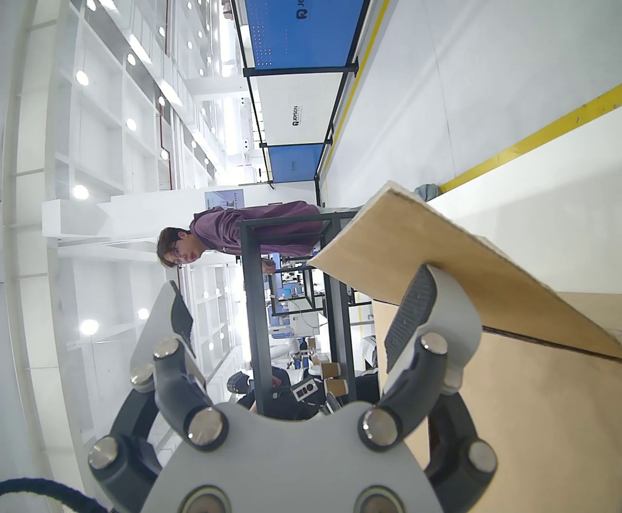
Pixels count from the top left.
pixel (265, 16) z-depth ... 1.59 metres
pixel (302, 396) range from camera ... 0.58 metres
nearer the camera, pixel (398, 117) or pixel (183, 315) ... pixel (183, 315)
